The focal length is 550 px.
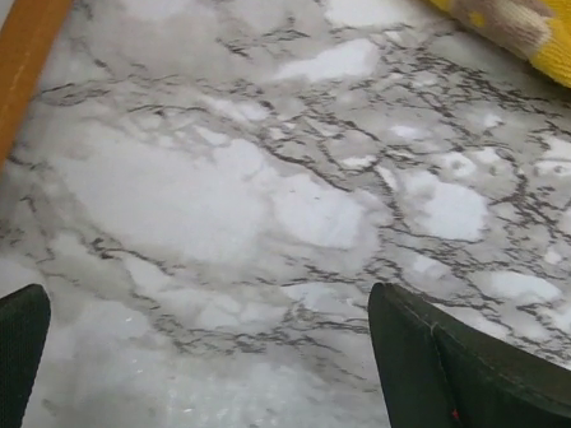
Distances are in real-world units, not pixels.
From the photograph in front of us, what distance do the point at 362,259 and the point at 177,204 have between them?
0.065 m

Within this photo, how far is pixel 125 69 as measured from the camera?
215mm

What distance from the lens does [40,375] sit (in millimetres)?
166

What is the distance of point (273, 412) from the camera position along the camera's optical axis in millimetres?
163

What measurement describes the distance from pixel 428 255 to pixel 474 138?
1.91 inches

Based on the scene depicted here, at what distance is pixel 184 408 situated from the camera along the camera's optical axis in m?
0.163

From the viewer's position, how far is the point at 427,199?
192 mm

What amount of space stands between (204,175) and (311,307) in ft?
0.198

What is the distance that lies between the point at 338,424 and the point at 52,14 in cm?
17.5

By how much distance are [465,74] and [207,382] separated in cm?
14.6

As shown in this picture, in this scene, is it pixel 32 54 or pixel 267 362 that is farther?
pixel 32 54

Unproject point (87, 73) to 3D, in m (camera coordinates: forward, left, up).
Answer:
(0.214, 0.079, 0.056)

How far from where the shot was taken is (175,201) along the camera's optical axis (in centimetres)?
19.1

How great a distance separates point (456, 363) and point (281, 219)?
10.0 centimetres

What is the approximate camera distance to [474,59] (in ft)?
0.711

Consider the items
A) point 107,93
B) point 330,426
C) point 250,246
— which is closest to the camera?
point 330,426

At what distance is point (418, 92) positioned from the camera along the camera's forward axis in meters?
0.210

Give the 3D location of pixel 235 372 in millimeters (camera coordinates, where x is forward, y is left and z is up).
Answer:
(167, 16, -49)

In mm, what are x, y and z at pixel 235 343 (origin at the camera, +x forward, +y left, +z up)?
(171, 16, -40)

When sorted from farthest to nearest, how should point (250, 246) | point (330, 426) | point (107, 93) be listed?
point (107, 93)
point (250, 246)
point (330, 426)

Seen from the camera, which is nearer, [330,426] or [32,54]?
[330,426]

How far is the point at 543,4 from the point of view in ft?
0.640

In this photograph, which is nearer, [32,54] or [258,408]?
[258,408]
